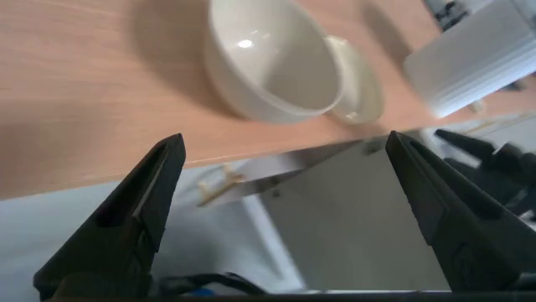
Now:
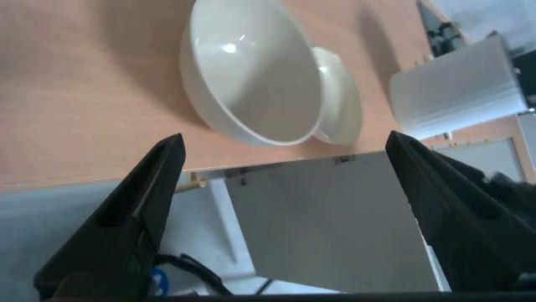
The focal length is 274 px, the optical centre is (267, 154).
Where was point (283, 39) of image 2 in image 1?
[293, 29]
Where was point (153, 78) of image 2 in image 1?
[184, 79]
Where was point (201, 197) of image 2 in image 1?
[238, 217]
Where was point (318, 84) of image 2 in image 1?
[334, 63]
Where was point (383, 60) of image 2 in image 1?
[393, 45]
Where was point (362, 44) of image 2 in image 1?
[369, 33]
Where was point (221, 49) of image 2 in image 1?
[238, 46]
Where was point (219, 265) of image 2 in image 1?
[264, 282]
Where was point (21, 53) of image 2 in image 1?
[76, 69]
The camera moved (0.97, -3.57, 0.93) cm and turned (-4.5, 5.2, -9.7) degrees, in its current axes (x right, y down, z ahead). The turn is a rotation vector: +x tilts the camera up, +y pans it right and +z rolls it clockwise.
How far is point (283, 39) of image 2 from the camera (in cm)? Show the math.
Same point in image 1: (293, 29)
Lens distortion: small
With the camera's turn undone = (293, 29) rotated by (4.5, -5.2, 9.7) degrees = (292, 8)
Shift in y = 8 − 39 = -31 px
Pixels from centre = 8 − 154 = -146 px
Depth = (focal length × move down − pixels from centre × move ahead) ÷ shift = (274 × (-3.57) − (-146) × 0.93) ÷ (-31) = (-978.18 − (-135.78)) ÷ (-31) = -842.4 ÷ (-31) = 27.2 cm
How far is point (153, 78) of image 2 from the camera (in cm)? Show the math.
Same point in image 1: (184, 79)
Lens distortion: small
With the camera's turn undone = (184, 79) rotated by (4.5, -5.2, 9.7) degrees = (170, 37)
Shift in y = 37 − 78 = -41 px
Pixels from centre = 37 − 154 = -117 px
Depth = (focal length × move down − pixels from centre × move ahead) ÷ shift = (274 × (-3.57) − (-117) × 0.93) ÷ (-41) = (-978.18 − (-108.81)) ÷ (-41) = -869.37 ÷ (-41) = 21.2 cm
